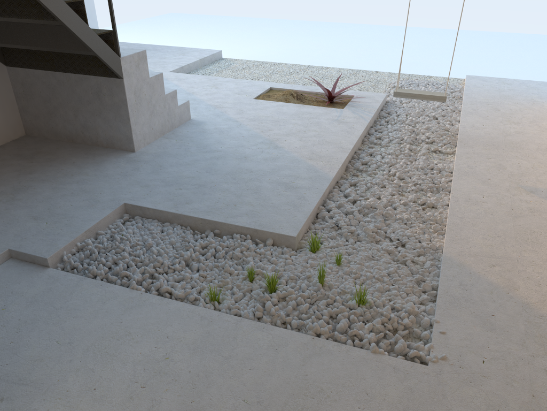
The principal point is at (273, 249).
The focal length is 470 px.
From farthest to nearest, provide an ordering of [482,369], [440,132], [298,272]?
1. [440,132]
2. [298,272]
3. [482,369]

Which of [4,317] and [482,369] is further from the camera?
[4,317]

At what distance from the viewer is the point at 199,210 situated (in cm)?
304

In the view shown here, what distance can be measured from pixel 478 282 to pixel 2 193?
3.08m

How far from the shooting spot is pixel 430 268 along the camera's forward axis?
2647mm

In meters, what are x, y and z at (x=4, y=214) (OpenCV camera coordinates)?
(-1.70, -0.22, 2.97)

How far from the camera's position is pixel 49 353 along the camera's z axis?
6.76ft

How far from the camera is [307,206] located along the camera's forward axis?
10.2ft

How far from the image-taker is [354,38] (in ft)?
42.5

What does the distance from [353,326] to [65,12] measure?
2.56 meters

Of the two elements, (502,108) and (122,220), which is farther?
(502,108)

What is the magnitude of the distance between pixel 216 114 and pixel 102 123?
1.25 m

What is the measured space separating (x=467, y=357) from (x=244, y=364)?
97 cm

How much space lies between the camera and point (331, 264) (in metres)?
2.68

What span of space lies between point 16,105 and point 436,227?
141 inches

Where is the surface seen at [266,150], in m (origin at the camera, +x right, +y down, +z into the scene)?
(-0.06, -0.83, 3.93)

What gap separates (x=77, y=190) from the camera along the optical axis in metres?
3.27

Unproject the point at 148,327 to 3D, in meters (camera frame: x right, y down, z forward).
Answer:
(-0.58, 0.36, 2.20)

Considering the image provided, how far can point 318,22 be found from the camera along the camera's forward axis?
1547cm

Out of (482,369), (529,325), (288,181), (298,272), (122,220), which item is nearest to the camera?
(482,369)

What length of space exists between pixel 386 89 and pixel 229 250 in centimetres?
404

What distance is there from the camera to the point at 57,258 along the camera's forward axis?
264 cm

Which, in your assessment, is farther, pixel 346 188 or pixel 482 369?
pixel 346 188
